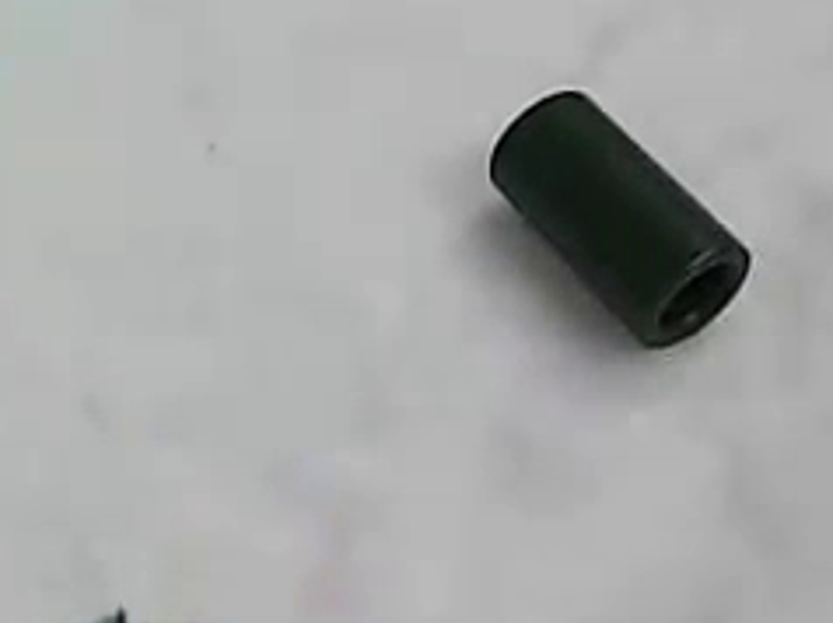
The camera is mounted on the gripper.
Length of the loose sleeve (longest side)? 1.5 in
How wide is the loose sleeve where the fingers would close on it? 0.7 in
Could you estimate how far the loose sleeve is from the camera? 8.0 in
